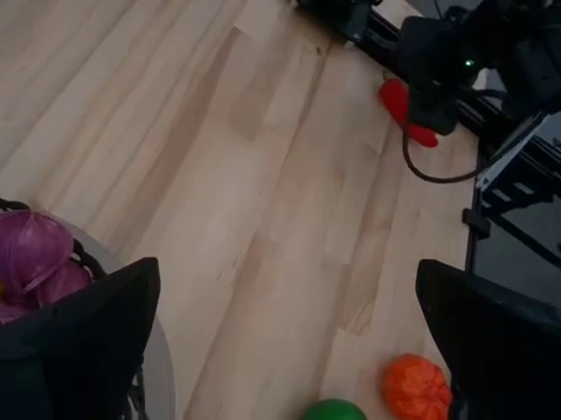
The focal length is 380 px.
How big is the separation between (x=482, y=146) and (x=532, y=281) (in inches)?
74.72

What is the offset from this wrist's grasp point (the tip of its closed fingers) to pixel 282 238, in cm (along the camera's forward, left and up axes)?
(34.9, 0.3, -1.5)

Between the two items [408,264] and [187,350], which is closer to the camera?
[187,350]

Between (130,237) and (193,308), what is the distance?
0.097 metres

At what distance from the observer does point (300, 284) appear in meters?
0.454

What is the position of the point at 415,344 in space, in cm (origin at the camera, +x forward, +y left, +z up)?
(51.3, -18.0, -18.1)

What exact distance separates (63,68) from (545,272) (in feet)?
8.704

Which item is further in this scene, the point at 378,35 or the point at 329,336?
the point at 378,35

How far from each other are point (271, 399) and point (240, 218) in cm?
20.0

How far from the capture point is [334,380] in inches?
17.35

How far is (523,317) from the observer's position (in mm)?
73

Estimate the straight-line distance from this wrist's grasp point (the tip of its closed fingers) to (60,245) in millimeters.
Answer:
170

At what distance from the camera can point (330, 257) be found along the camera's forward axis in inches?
19.12

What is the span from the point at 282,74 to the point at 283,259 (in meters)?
0.263

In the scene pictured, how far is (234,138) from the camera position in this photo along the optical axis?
1.529 feet

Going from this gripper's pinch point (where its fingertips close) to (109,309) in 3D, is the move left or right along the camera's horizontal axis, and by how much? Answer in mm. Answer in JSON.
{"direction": "left", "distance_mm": 39}

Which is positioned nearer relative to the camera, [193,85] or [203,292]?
[203,292]

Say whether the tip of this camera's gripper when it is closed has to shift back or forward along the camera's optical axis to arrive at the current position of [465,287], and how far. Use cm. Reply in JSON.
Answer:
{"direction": "back", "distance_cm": 2.0}

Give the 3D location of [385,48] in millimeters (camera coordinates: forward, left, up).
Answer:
(623, -169, 263)

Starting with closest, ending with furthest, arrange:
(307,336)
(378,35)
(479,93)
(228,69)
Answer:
(307,336)
(228,69)
(378,35)
(479,93)

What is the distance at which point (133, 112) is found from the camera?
0.412m

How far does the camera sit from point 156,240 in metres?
0.385

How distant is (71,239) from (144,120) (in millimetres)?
223

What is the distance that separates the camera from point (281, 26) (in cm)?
55.9

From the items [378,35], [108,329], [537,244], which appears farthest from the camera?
[537,244]

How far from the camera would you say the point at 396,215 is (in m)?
0.563

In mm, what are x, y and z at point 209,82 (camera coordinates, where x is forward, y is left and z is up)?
(471, 89, 160)
